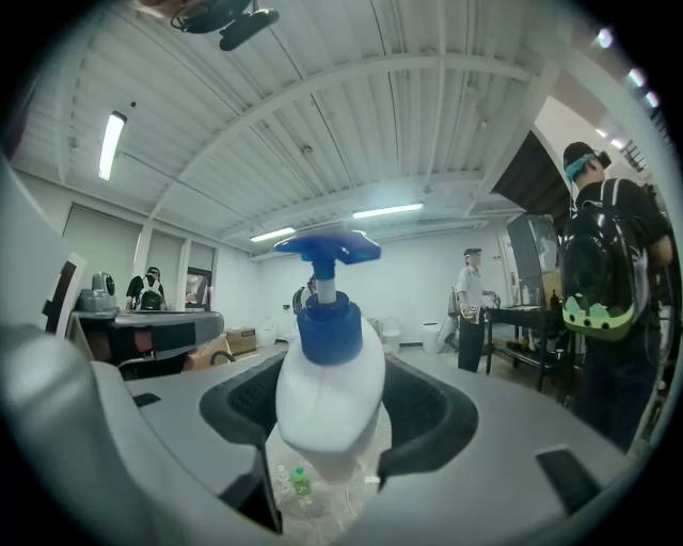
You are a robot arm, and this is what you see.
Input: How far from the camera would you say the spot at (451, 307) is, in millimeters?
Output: 1711 millimeters
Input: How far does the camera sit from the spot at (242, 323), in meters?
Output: 4.017 meters
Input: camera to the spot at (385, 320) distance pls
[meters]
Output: 3.312 meters
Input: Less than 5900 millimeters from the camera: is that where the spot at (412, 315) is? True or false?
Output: True
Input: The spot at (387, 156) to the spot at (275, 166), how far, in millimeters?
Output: 1503 millimeters
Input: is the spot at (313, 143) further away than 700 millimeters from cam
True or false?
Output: True
